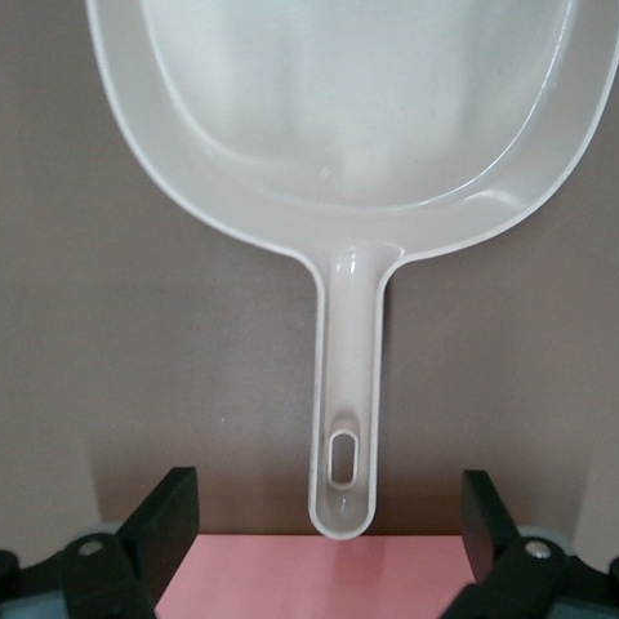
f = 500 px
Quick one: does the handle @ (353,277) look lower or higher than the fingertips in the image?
higher
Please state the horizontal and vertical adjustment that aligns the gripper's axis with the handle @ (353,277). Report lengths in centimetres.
right by 0.8, up by 7.3
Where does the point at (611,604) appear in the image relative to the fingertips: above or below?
below
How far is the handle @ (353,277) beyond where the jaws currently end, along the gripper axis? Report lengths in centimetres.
6.8
